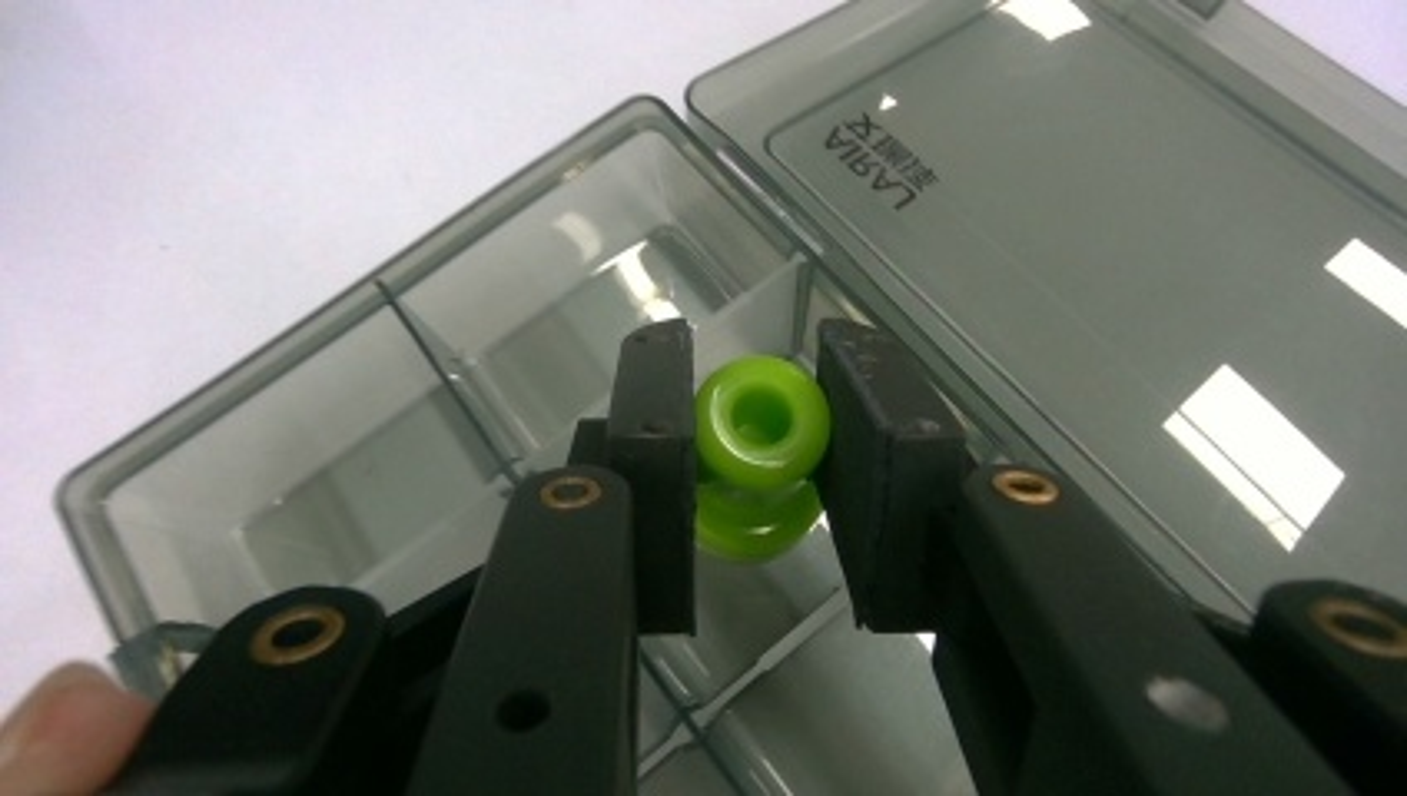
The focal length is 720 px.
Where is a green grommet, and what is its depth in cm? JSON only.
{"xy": [758, 406], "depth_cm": 10.0}
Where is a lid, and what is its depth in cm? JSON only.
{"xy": [1106, 217], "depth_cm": 17.3}
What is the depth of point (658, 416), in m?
0.08
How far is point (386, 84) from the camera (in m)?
0.20
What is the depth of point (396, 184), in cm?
19.1
